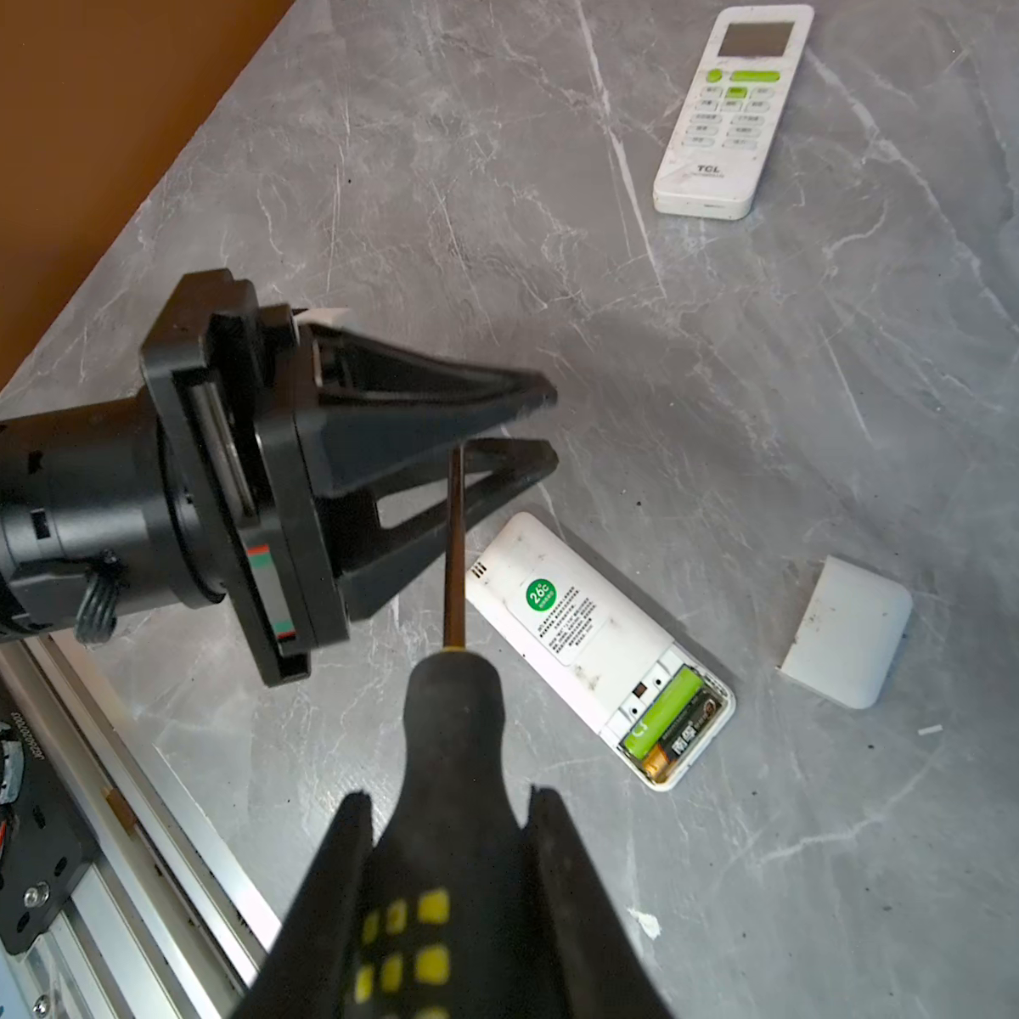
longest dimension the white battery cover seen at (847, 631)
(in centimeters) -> 5.3 centimeters
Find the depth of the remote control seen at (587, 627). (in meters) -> 0.269 meters
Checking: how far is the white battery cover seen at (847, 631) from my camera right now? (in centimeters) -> 23.8 centimeters
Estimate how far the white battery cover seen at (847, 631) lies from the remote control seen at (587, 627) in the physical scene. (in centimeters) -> 10.6 centimeters
